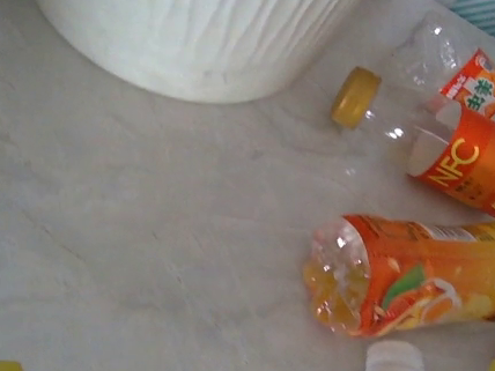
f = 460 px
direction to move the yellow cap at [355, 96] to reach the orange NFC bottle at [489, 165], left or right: right
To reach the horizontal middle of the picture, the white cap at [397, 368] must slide left.
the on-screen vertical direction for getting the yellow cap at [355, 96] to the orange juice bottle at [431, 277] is down
